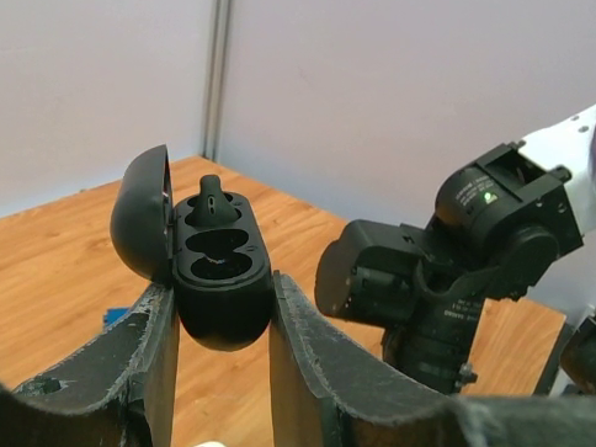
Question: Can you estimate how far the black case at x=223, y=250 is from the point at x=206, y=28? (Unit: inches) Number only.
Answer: 37.0

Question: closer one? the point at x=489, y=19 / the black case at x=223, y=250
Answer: black case at x=223, y=250

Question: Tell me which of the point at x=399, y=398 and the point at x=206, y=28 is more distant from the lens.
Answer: point at x=206, y=28

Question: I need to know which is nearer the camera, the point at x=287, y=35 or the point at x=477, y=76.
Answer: point at x=477, y=76

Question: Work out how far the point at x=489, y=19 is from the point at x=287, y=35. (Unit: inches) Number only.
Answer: 13.2

